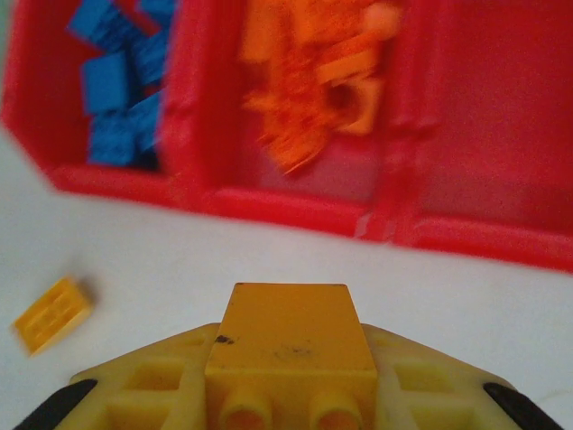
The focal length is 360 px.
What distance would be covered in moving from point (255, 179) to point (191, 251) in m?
0.074

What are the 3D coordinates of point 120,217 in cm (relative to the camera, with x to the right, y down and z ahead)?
(-13.3, 0.2, 28.3)

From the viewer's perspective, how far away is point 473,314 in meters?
0.230

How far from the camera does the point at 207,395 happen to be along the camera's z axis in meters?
0.060

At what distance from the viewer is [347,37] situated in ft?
0.671

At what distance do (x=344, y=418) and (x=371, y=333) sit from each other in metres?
0.026

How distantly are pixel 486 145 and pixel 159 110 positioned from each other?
21.5cm

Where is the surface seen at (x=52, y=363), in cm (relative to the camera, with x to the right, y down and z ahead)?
(-19.5, 12.4, 29.1)

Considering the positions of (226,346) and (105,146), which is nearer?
(226,346)

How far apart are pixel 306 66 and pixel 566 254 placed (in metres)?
0.175

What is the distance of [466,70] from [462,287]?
0.466 ft

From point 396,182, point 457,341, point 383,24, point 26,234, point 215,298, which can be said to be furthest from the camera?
point 26,234

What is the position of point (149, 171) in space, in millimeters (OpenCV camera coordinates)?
(-100, -32, 258)

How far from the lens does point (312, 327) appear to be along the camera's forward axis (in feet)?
0.245

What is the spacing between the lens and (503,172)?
0.742 feet

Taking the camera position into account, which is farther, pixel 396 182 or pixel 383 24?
pixel 383 24

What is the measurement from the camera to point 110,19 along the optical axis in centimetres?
23.8

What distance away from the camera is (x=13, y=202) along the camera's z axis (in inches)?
11.98

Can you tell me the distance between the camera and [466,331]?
0.754 feet

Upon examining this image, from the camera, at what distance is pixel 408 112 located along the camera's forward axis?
0.544ft

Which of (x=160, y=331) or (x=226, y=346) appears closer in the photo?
(x=226, y=346)

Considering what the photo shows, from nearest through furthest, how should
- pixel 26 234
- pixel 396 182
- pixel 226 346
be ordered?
1. pixel 226 346
2. pixel 396 182
3. pixel 26 234

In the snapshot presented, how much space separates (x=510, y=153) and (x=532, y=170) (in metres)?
0.017
